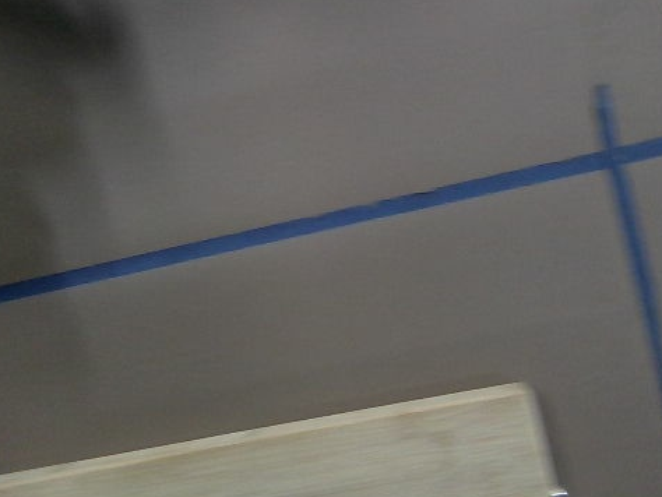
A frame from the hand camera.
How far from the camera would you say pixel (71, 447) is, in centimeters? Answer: around 38.3 cm
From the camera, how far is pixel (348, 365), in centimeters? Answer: around 36.7 cm
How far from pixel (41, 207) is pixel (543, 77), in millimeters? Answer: around 291 mm
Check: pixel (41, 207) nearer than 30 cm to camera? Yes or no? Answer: no
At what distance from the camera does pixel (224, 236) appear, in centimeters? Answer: around 36.7 cm
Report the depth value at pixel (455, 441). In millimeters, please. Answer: around 350 mm
